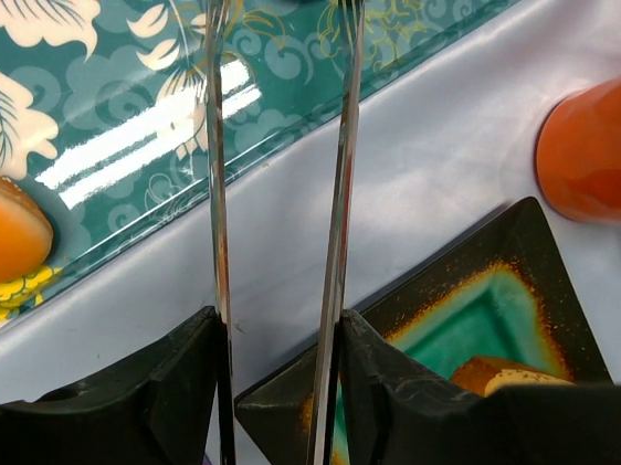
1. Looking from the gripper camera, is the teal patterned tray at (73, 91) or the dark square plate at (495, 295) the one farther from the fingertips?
dark square plate
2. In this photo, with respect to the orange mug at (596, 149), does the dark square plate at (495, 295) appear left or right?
left
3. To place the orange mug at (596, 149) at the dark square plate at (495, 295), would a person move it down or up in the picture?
down
